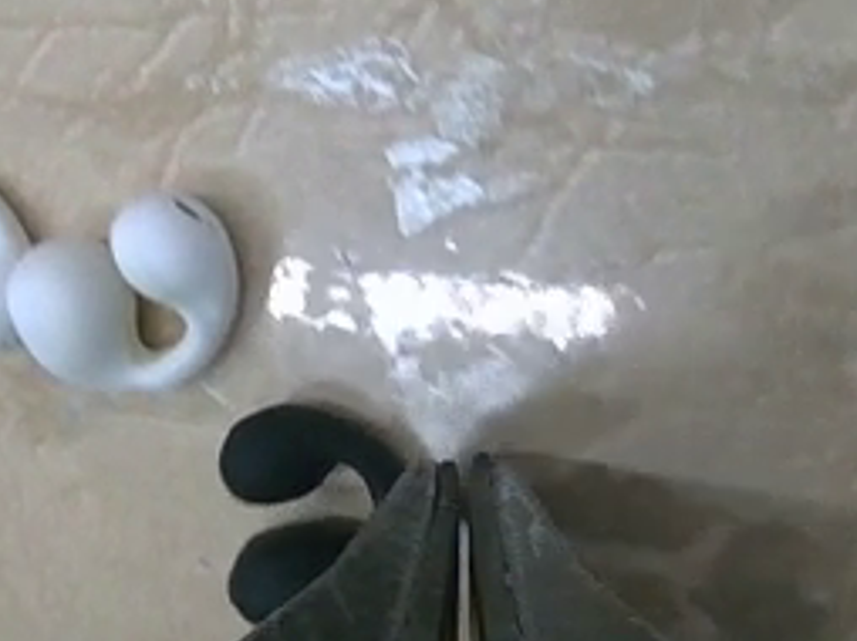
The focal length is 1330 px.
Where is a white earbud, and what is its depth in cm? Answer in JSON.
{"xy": [75, 291], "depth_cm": 15.3}
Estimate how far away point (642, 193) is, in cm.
13.7
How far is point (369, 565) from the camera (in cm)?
10.8
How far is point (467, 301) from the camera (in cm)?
14.8
